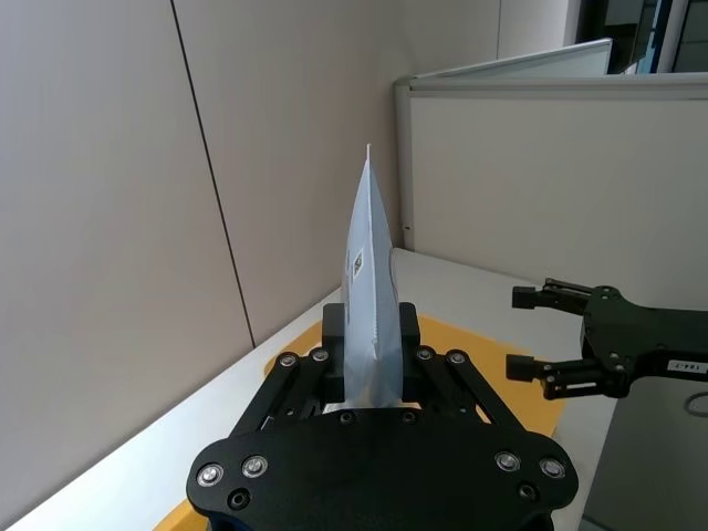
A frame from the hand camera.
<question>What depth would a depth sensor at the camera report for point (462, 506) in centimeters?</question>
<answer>10.0 centimetres</answer>
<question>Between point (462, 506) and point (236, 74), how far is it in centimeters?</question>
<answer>54.5 centimetres</answer>
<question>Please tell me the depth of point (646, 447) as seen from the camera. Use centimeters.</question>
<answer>84.0 centimetres</answer>
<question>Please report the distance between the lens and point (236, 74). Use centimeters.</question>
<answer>53.0 centimetres</answer>
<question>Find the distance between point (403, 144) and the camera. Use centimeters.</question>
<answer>86.9 centimetres</answer>
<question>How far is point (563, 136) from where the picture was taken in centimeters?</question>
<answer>67.2 centimetres</answer>
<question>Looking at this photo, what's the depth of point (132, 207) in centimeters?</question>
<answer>47.0 centimetres</answer>
